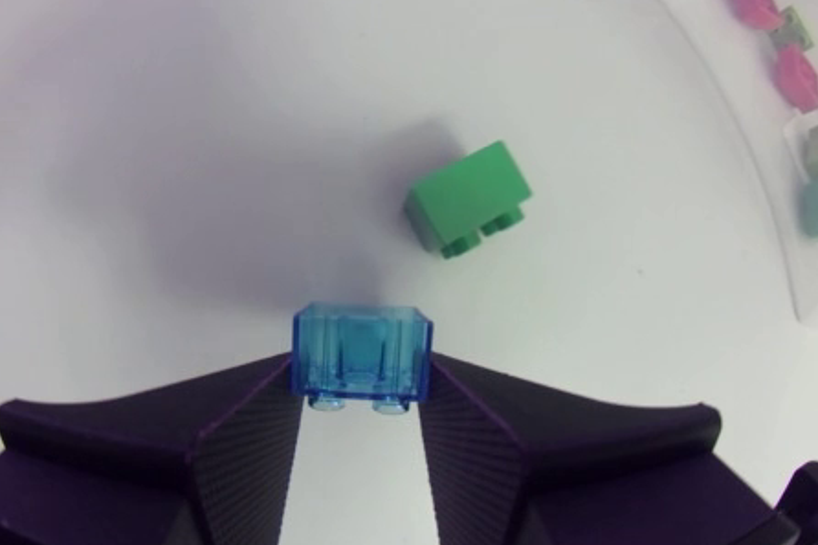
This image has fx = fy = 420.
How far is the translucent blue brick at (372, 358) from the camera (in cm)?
9.4
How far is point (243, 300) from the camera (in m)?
0.143
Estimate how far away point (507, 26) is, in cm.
15.2
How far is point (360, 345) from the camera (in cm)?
9.0
